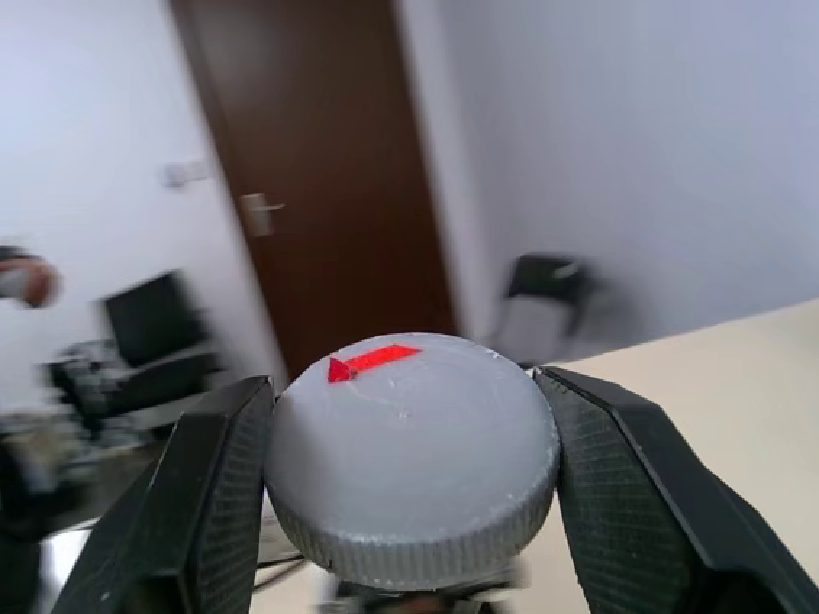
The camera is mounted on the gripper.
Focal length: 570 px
How far off is the lid from whoever took this picture?
1: 8.8 cm 2: 2.6 cm 3: 5.9 cm 4: 3.9 cm
1
How wide does the lid measure?
1: 4.5 cm 2: 9.4 cm 3: 40.7 cm 4: 19.6 cm
1
